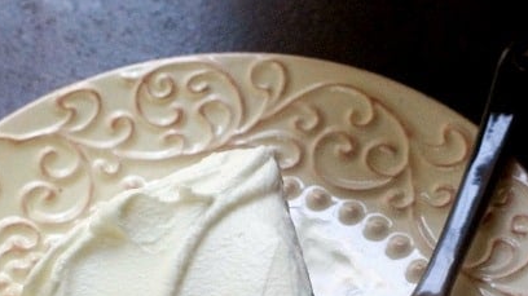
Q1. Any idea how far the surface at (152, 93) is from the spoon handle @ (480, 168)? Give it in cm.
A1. 10.7

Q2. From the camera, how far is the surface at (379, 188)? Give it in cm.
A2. 64.0

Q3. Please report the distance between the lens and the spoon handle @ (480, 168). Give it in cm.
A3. 62.6

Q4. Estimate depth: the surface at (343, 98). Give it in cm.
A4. 65.1

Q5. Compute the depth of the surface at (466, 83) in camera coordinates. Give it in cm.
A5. 67.8

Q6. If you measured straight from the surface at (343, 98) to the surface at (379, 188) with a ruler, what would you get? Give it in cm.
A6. 3.2

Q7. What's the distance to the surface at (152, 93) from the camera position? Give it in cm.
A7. 65.9

